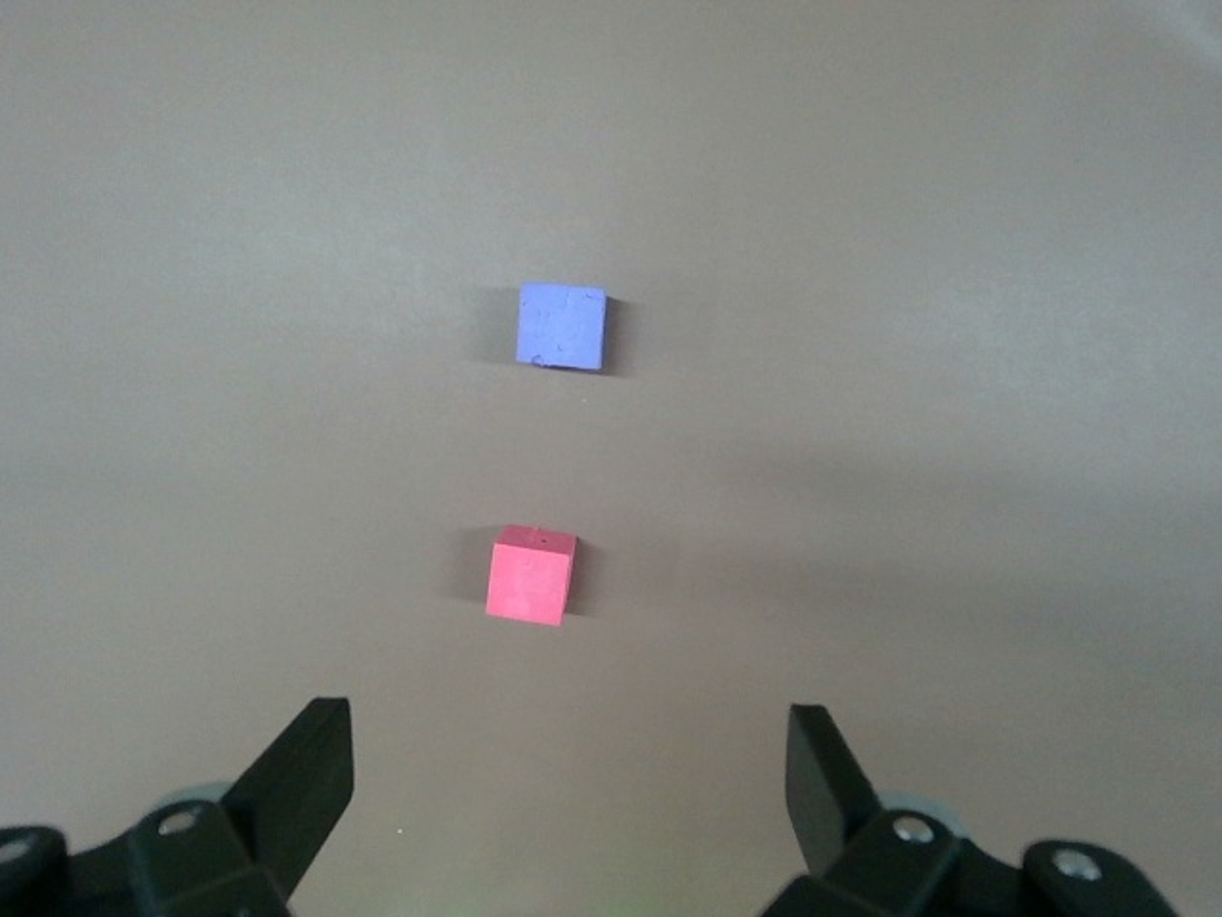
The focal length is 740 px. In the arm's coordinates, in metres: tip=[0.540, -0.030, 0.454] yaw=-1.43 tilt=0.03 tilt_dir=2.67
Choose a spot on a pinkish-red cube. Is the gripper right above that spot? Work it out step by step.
Pinkish-red cube: pixel (531, 558)
Going straight down, the gripper lands at: (615, 478)
Gap right in the picture: about -0.064 m
Gap up in the picture: about -0.054 m
Picture right, in the arm's axes = (cos(yaw), sin(yaw)) = (cos(-1.43), sin(-1.43)) = (0.140, -0.990)
Picture up, in the arm's axes = (-sin(yaw), cos(yaw)) = (0.990, 0.140)
Move = gap right * picture right + gap up * picture up = -0.064 * (0.140, -0.990) + (-0.054) * (0.990, 0.140) = (-0.062, 0.056) m
Goal = tip + move = (0.540, -0.030) + (-0.062, 0.056) = (0.478, 0.026) m
Distance to move = sqrt((-0.062)^2 + 0.056^2) = 0.084 m
Lined up (within 0.02 m)? 0.084 >= 0.02, so no
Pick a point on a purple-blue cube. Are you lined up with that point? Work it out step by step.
Purple-blue cube: pixel (562, 319)
Going straight down, the gripper lands at: (615, 478)
Gap right in the picture: about -0.035 m
Gap up in the picture: about 0.126 m
Picture right, in the arm's axes = (cos(yaw), sin(yaw)) = (cos(-1.43), sin(-1.43)) = (0.140, -0.990)
Picture up, in the arm's axes = (-sin(yaw), cos(yaw)) = (0.990, 0.140)
Move = gap right * picture right + gap up * picture up = -0.035 * (0.140, -0.990) + 0.126 * (0.990, 0.140) = (0.120, 0.052) m
Goal = tip + move = (0.540, -0.030) + (0.120, 0.052) = (0.660, 0.022) m
Distance to move = sqrt(0.120^2 + 0.052^2) = 0.131 m
Lined up (within 0.02 m)? 0.131 >= 0.02, so no
